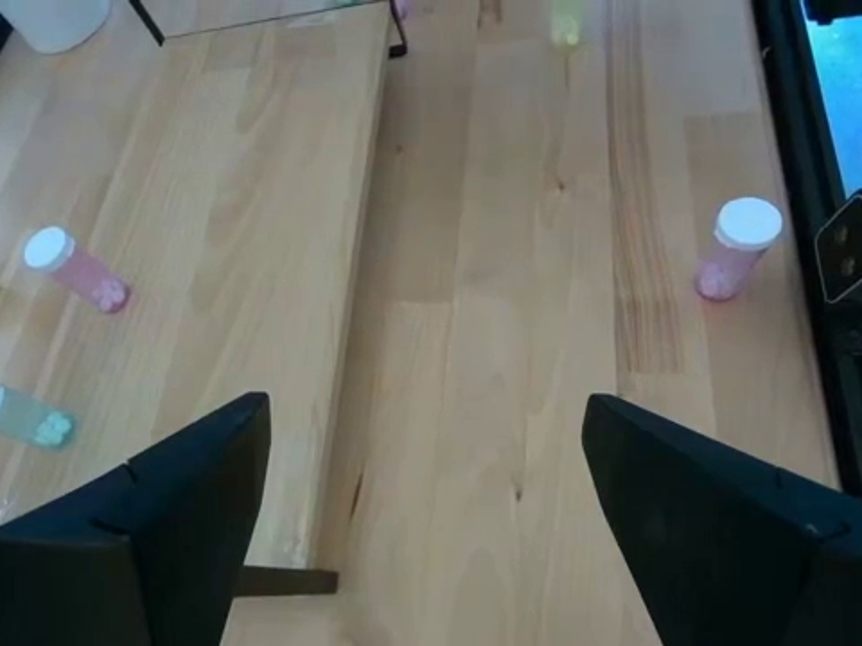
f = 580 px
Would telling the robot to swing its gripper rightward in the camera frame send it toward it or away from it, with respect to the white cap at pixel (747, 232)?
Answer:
Toward it.
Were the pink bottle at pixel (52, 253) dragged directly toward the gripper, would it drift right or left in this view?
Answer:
Right.
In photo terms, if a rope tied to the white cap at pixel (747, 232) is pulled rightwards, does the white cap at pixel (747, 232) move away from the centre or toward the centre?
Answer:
Away from the centre.
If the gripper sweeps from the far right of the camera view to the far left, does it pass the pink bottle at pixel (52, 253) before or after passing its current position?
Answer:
After.
